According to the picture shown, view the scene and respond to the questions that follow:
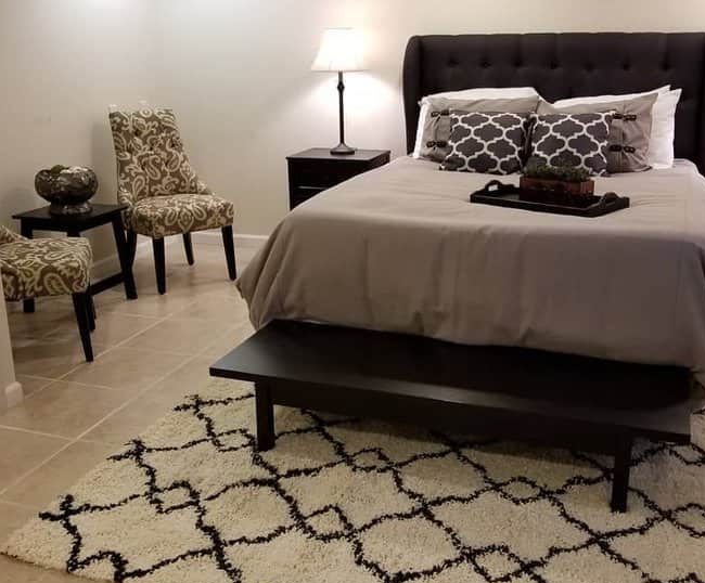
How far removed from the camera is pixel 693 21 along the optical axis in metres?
4.66

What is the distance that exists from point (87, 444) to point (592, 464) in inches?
70.2

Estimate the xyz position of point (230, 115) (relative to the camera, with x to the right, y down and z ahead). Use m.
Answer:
(-0.81, -1.18, 5.69)

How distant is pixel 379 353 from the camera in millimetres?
2944

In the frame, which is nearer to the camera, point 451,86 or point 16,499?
point 16,499

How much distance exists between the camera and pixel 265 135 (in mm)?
5664

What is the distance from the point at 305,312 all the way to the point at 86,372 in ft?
3.81

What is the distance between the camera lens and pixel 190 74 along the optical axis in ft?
18.7

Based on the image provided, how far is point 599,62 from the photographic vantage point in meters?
4.75

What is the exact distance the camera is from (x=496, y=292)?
292 cm

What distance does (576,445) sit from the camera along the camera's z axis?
256 cm

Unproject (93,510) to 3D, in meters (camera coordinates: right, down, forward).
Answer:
(-0.80, 0.68, 2.62)

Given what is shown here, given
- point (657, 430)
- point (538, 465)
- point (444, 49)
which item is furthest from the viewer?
point (444, 49)

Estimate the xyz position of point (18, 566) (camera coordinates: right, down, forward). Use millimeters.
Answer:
(-930, 767, 2373)

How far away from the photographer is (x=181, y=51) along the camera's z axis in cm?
567

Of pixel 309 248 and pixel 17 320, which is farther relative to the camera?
pixel 17 320

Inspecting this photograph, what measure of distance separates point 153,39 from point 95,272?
5.35 feet

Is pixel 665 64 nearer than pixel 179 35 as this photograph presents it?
Yes

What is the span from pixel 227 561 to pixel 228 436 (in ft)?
2.54

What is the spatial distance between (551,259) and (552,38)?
2.41 metres

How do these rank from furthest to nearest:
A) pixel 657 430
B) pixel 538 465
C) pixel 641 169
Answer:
pixel 641 169
pixel 538 465
pixel 657 430

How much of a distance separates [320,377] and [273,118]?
10.5ft

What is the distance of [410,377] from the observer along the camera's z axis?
2.76m
